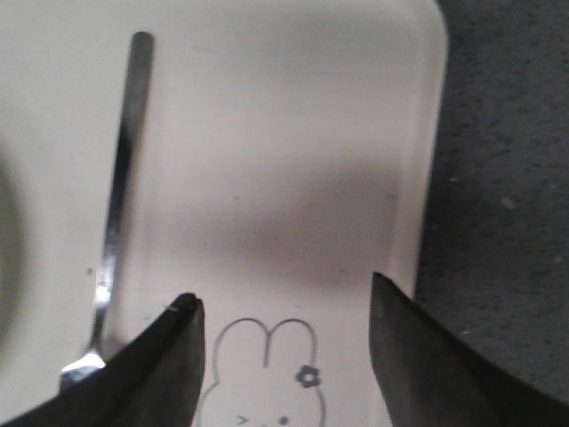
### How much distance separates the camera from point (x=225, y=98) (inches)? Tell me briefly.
About 8 inches.

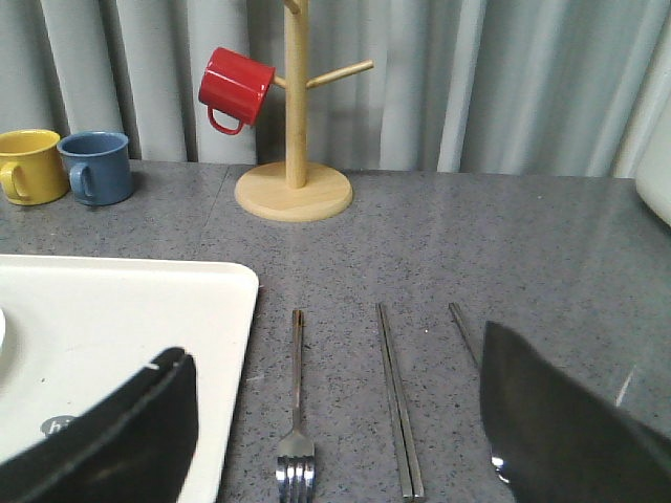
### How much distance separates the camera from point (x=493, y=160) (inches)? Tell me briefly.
About 29 inches.

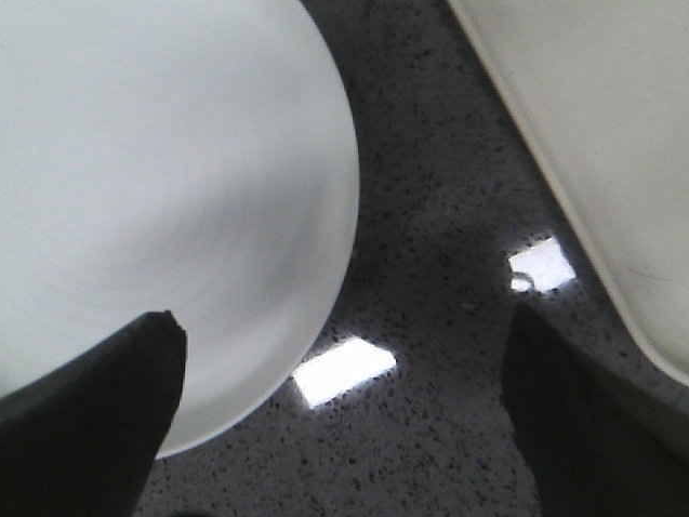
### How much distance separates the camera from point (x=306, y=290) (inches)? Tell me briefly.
About 7 inches.

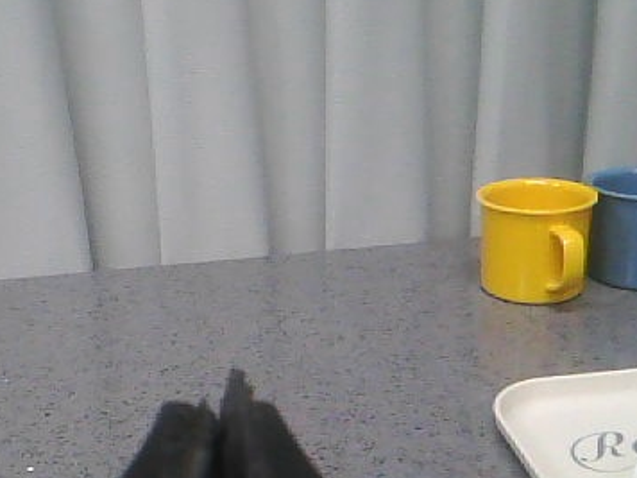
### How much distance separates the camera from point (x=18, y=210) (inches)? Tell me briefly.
About 26 inches.

